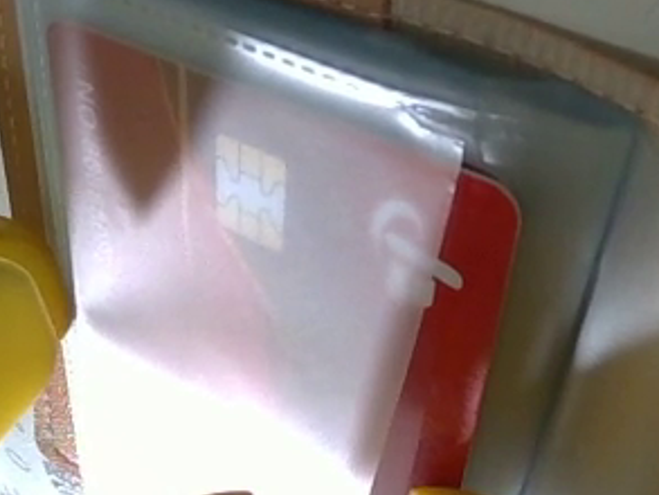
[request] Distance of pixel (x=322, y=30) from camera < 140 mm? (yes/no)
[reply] yes
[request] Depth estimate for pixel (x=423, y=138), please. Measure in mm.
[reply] 73 mm
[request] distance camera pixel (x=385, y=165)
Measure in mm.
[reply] 76 mm
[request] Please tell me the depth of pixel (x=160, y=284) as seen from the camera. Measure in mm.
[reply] 104 mm
